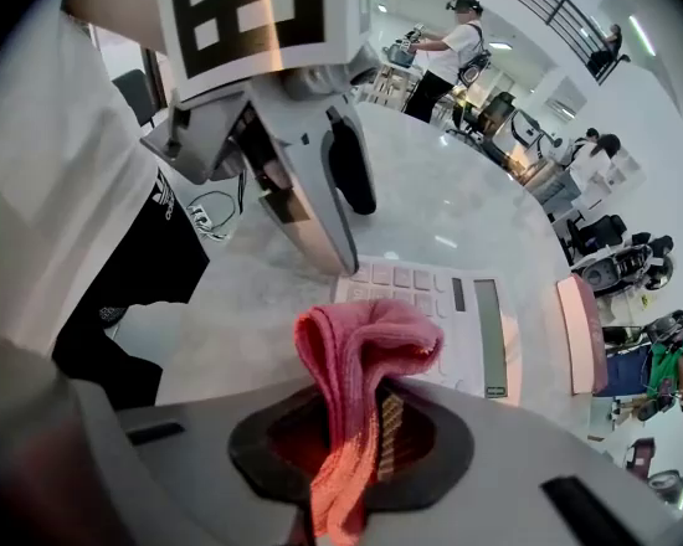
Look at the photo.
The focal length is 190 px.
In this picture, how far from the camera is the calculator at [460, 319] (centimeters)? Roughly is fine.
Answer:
13 cm
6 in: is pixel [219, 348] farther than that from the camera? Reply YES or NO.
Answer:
NO
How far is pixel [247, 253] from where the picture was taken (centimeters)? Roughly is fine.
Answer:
15 cm
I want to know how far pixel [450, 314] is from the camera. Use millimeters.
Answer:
130 mm
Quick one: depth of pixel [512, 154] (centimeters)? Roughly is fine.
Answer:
221 cm
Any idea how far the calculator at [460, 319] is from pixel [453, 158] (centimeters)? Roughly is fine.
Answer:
36 cm
